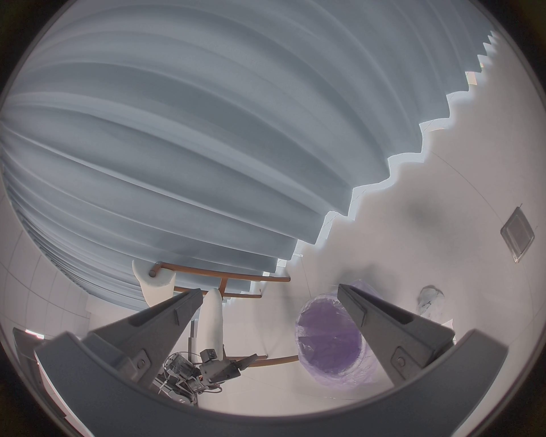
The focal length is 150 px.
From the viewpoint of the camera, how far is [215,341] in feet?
1.302

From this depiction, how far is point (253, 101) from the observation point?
307mm

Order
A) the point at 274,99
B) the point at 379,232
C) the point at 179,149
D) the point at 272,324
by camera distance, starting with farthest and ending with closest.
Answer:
1. the point at 272,324
2. the point at 379,232
3. the point at 179,149
4. the point at 274,99

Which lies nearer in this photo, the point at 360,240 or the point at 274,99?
the point at 274,99

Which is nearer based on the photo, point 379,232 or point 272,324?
point 379,232

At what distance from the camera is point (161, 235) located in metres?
0.580

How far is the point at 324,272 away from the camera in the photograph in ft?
2.113

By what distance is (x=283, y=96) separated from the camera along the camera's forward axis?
298 millimetres

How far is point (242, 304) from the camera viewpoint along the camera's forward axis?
1.198m

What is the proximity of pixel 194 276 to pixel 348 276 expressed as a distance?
885 millimetres

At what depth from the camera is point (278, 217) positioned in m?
0.592

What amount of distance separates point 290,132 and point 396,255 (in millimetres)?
531

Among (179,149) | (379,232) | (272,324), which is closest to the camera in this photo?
(179,149)

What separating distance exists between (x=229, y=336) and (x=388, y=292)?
1.521 meters

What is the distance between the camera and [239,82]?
263mm

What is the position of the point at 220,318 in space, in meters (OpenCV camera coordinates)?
(-0.197, 0.377, 0.473)

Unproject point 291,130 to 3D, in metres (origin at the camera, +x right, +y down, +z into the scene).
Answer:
(0.053, -0.250, 0.383)

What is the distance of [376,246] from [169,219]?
79.5 cm

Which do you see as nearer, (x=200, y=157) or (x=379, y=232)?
(x=200, y=157)

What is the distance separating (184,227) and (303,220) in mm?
505

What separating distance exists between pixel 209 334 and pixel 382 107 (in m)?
0.913

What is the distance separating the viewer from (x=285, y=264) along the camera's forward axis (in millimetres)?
895

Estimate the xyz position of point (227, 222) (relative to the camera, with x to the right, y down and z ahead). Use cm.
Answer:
(-19.3, 2.0, 62.5)
